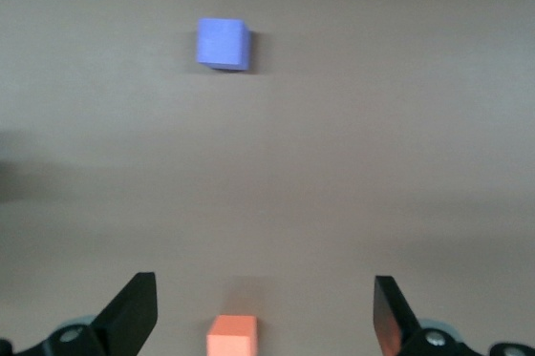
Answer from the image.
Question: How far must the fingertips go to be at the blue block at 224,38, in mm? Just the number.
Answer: 403

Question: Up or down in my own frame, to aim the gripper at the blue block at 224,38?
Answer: up

